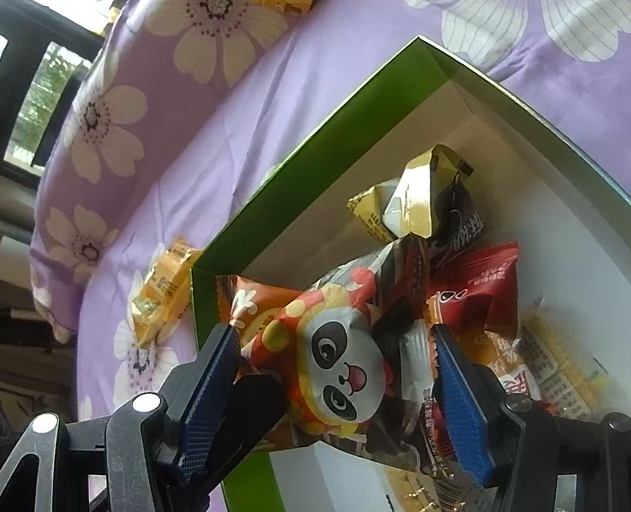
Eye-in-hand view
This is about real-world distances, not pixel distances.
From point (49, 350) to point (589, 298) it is 174.3 centimetres.
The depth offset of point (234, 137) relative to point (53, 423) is 34.3 centimetres.
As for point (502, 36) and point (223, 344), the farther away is point (502, 36).
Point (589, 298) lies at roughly 13.0 centimetres from the camera.
